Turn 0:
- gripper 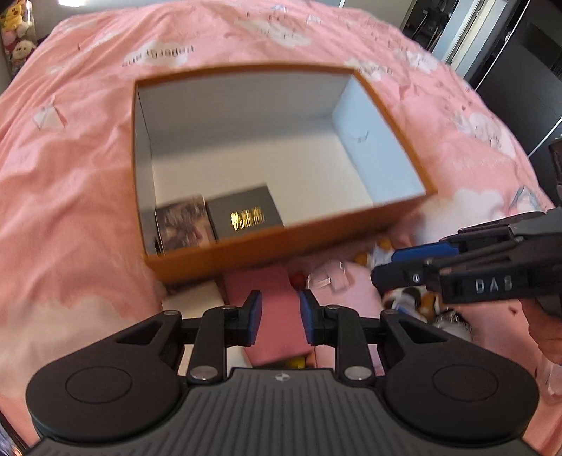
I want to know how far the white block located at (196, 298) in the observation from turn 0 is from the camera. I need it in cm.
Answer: Around 23.6 cm.
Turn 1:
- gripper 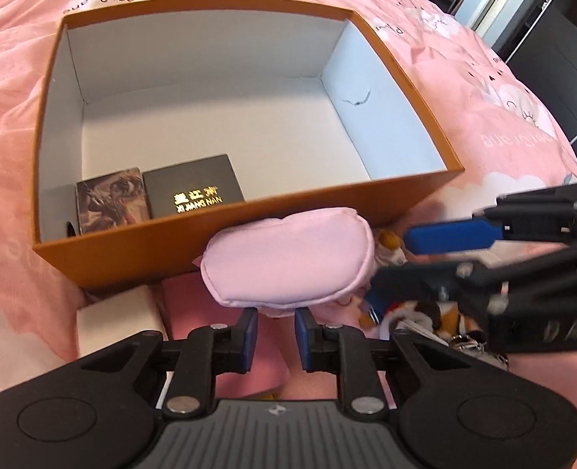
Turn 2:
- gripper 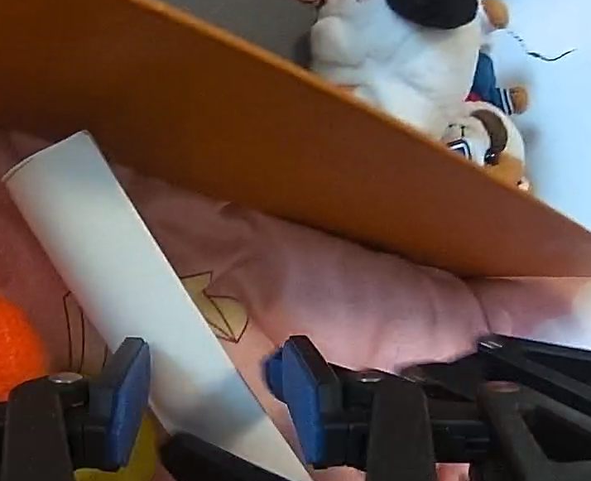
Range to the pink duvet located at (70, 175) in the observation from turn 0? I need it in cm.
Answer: Approximately 20.9 cm.
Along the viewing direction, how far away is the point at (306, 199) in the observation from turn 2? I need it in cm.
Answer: Depth: 21.8 cm.
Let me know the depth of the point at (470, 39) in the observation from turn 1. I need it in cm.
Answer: That's 69.8 cm.
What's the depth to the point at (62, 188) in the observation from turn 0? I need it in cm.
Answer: It's roughly 19.3 cm from the lens.
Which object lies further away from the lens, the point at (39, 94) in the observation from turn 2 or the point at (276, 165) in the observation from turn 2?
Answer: It would be the point at (276, 165) in the observation from turn 2.
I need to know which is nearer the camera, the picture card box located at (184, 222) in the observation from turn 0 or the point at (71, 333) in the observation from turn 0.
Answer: The point at (71, 333) in the observation from turn 0 is closer to the camera.
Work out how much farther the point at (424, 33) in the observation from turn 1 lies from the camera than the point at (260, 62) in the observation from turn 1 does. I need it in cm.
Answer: Estimated 34.2 cm.
